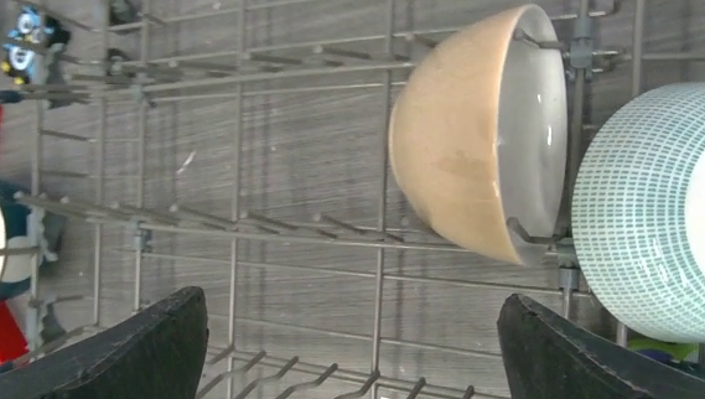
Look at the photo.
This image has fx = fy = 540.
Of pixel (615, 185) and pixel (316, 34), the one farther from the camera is pixel (316, 34).
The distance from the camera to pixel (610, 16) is 0.30 m.
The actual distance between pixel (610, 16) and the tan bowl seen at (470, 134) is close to 0.16 m.
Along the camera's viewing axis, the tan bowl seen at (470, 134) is 0.21 m out.
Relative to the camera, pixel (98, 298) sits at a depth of 0.48 m.
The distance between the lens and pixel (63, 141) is 0.50 m.
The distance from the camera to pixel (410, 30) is 0.36 m.
